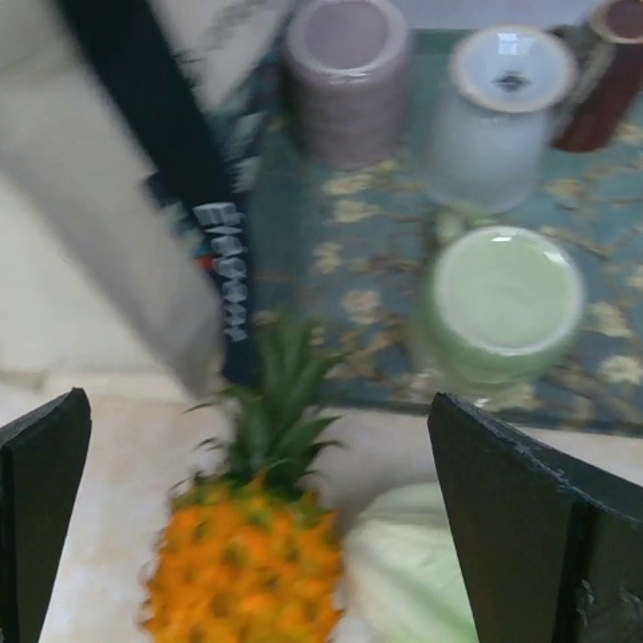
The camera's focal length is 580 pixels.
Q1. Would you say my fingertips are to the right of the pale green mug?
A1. nope

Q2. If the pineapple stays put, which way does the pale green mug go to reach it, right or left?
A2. left

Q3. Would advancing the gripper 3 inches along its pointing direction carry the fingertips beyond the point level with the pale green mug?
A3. nope

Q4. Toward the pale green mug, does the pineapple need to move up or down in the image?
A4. up

